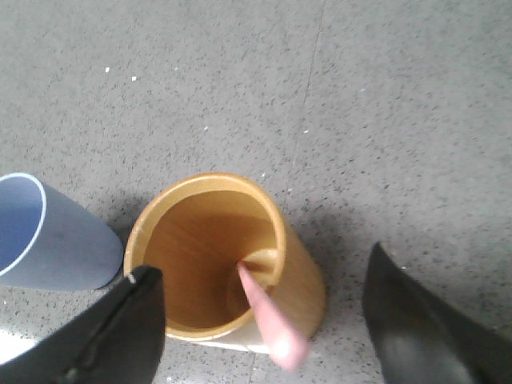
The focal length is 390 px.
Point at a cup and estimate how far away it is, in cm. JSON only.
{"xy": [58, 247], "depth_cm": 27.0}
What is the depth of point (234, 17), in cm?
44.7
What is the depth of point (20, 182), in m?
0.289
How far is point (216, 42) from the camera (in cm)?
43.8
